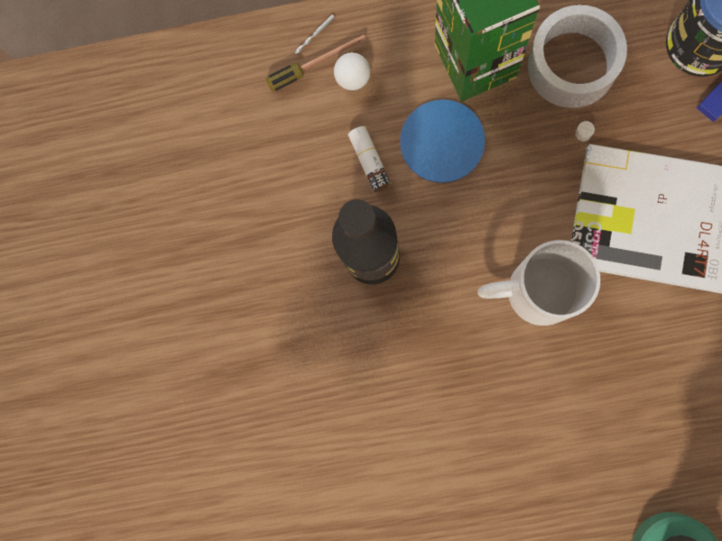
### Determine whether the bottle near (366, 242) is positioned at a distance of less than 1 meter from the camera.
Yes.

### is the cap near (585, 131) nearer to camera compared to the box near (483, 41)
No.

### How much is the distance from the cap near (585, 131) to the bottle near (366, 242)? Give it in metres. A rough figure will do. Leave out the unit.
0.32

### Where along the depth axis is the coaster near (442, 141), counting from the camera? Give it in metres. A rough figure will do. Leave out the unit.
0.92

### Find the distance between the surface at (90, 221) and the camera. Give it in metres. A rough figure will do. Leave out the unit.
0.94

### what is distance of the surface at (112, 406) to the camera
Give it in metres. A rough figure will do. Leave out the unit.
0.92

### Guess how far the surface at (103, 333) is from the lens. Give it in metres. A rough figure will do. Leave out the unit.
0.93

